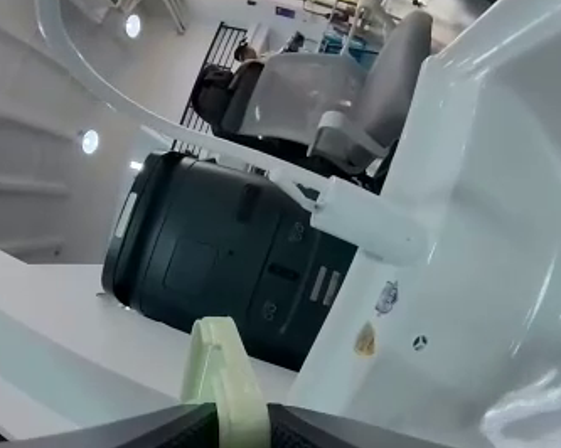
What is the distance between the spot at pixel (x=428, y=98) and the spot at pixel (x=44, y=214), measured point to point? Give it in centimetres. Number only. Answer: 704.6
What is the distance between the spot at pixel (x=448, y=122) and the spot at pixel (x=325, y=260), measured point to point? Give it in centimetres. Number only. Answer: 49.9
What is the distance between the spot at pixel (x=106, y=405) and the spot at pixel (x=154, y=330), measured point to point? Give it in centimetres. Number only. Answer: 21.7
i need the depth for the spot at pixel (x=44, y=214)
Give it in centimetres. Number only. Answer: 457.6
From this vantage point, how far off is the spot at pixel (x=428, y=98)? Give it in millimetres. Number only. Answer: 303
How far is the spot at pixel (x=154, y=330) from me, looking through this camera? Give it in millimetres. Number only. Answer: 540
